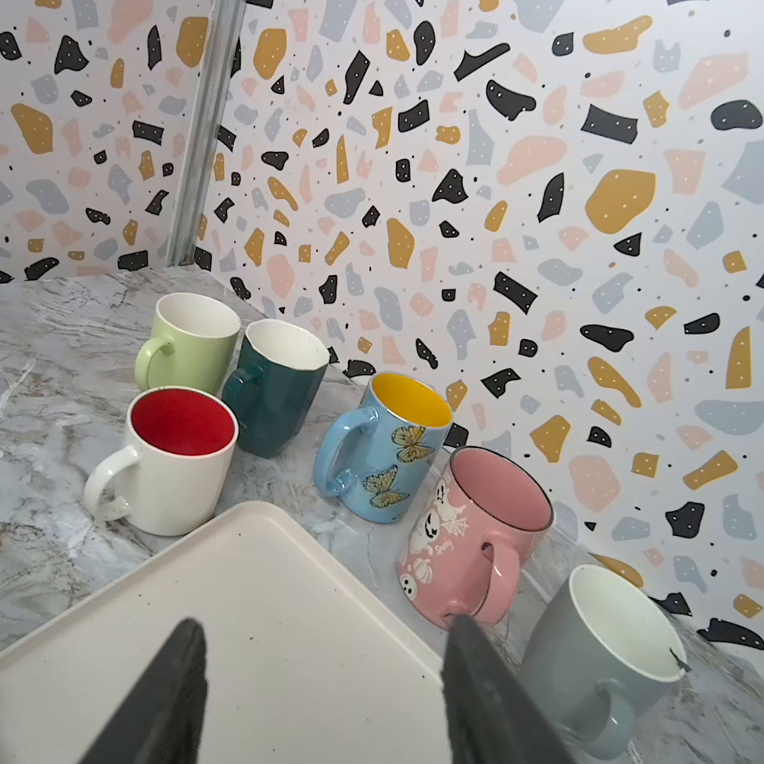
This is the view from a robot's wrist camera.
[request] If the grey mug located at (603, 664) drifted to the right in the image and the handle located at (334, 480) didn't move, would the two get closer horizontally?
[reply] No
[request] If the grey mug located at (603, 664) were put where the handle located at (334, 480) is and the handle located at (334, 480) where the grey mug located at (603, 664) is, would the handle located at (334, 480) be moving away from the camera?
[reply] No
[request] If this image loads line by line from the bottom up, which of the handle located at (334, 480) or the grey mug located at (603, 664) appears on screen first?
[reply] The grey mug
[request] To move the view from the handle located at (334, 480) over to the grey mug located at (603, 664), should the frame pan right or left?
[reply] Right
